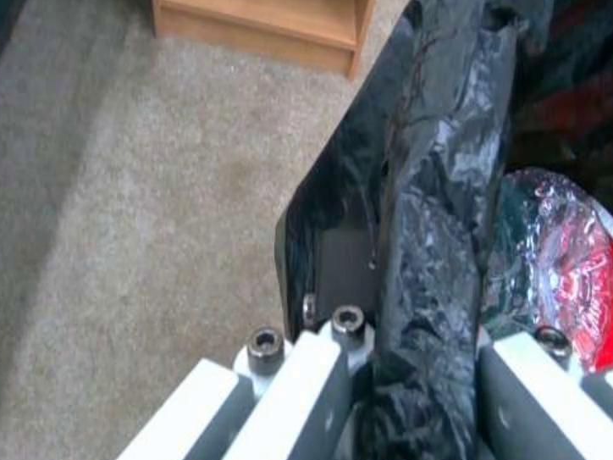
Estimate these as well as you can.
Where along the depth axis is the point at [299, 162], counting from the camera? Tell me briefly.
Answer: The depth of the point at [299, 162] is 0.741 m.
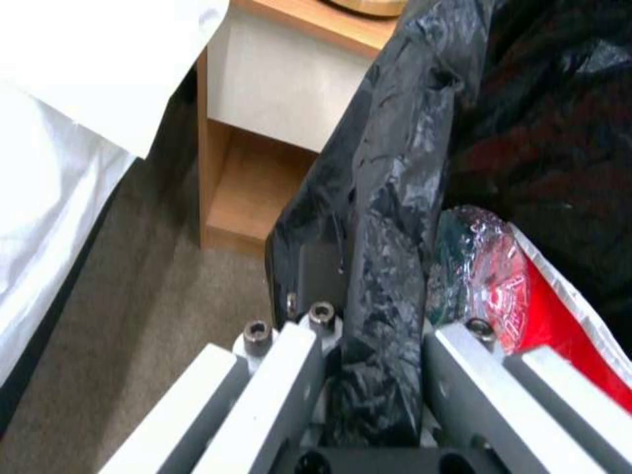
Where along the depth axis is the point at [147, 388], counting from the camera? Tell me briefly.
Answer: The depth of the point at [147, 388] is 0.550 m.
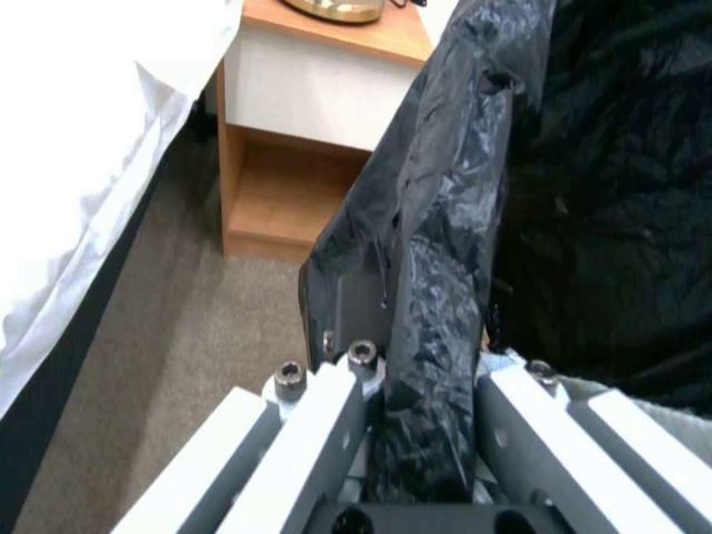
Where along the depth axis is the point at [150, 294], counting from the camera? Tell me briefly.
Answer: The depth of the point at [150, 294] is 0.760 m.
